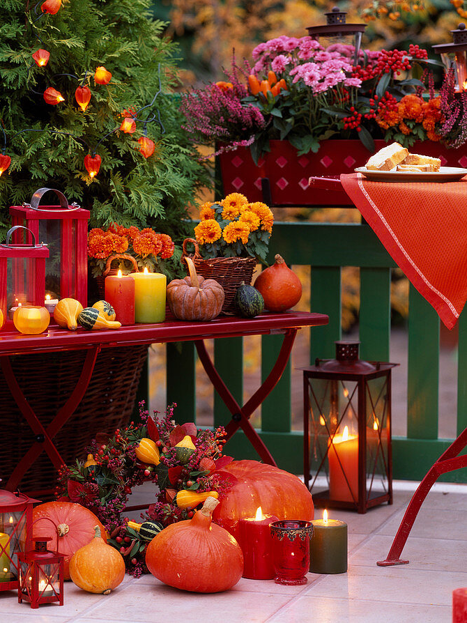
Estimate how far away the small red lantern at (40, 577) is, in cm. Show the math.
Opposite edges: (37, 536), (37, 608)
Actual size ≈ 20.4 cm
Size in pixels = 608 − 536 = 72 px
Focal length ≈ 2030 px
Depth = focal length × actual size ÷ size in pixels = 2030 × 20.4 ÷ 72 = 575.2 cm
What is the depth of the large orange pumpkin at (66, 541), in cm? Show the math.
Opposite edges: (42, 503), (69, 578)
Actual size ≈ 24.5 cm
Size in pixels = √((69 − 42)² + (578 − 503)²) = 80 px
Depth = focal length × actual size ÷ size in pixels = 2030 × 24.5 ÷ 80 = 621.7 cm
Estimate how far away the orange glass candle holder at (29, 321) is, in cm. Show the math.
Opposite edges: (13, 319), (50, 319)
Actual size ≈ 11.5 cm
Size in pixels = 50 − 13 = 37 px
Depth = focal length × actual size ÷ size in pixels = 2030 × 11.5 ÷ 37 = 630.9 cm
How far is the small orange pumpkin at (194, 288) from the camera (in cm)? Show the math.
Opposite edges: (172, 280), (214, 318)
Actual size ≈ 19.1 cm
Size in pixels = √((214 − 172)² + (318 − 280)²) = 57 px
Depth = focal length × actual size ÷ size in pixels = 2030 × 19.1 ÷ 57 = 680.2 cm
